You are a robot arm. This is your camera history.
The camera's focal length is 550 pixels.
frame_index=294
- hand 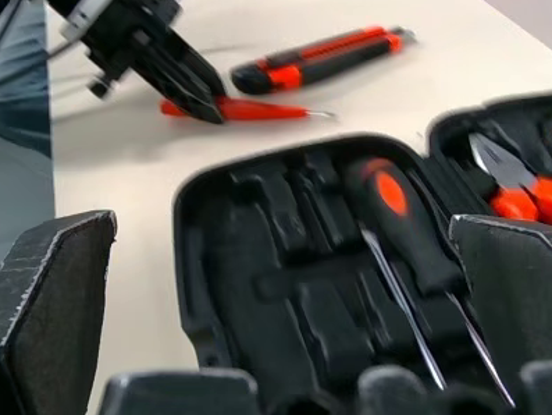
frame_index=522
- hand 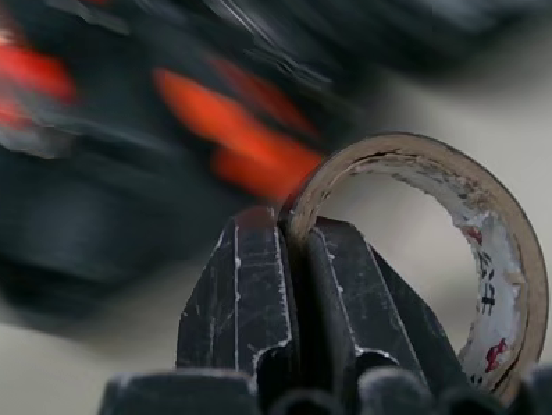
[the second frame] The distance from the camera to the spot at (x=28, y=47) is 20 centimeters.
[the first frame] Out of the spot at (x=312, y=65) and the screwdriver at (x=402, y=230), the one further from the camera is the spot at (x=312, y=65).
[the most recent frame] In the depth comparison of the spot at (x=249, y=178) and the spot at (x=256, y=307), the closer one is the spot at (x=256, y=307).
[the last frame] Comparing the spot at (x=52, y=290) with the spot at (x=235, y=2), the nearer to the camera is the spot at (x=52, y=290).
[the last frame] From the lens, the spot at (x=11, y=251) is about 16 centimeters away.
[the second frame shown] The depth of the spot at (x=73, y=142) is 18 centimeters.
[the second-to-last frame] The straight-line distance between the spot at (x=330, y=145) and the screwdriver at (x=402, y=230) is 7 centimeters.
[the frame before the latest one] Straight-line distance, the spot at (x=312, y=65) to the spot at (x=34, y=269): 36 centimeters.
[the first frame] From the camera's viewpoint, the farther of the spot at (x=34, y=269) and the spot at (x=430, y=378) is the spot at (x=430, y=378).
